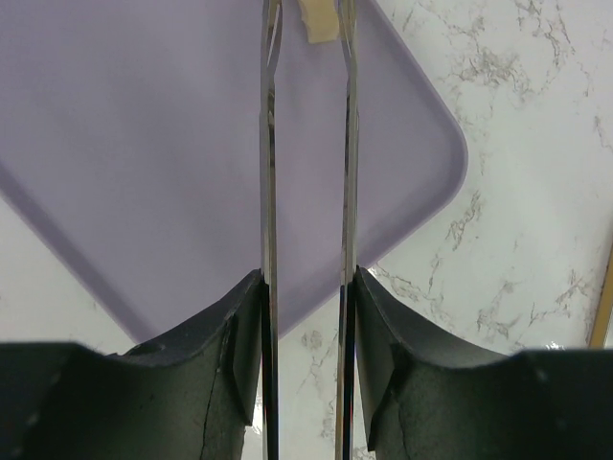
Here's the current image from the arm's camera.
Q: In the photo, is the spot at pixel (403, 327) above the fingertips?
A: no
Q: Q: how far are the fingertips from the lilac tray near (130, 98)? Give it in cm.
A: 14.5
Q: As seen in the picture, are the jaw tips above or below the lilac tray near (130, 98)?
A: below
